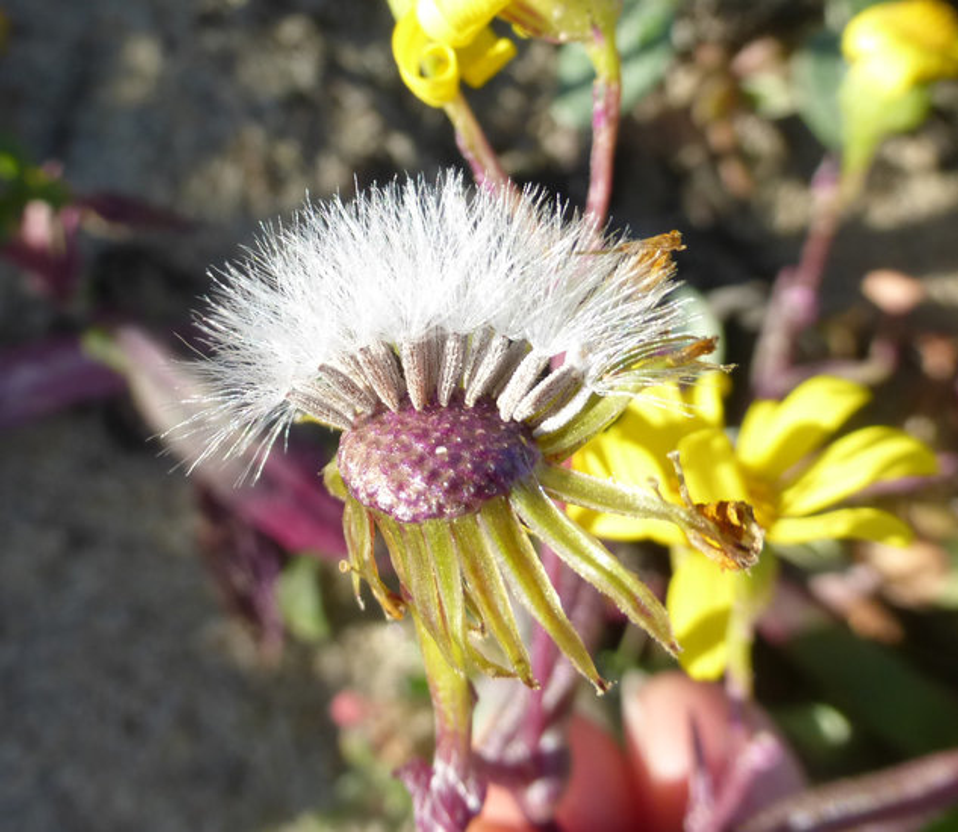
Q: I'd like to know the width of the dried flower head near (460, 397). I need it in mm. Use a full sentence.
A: Edge to edge, the dried flower head near (460, 397) spans 21 millimetres.
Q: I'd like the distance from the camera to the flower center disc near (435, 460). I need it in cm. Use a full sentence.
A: Seen from the camera, the flower center disc near (435, 460) lies at a depth of 7.0 centimetres.
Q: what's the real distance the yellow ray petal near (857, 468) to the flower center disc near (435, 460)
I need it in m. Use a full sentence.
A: Taking depth into account, the yellow ray petal near (857, 468) and the flower center disc near (435, 460) are 0.025 metres apart.
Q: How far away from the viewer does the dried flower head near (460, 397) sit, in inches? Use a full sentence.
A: In this image, the depth of the dried flower head near (460, 397) is roughly 2.9 inches.
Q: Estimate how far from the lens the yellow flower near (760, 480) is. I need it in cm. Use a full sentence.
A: The distance between the lens and the yellow flower near (760, 480) is 8.4 centimetres.
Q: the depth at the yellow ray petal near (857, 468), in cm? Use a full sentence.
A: Measured from the camera, the yellow ray petal near (857, 468) is 8.1 centimetres away.
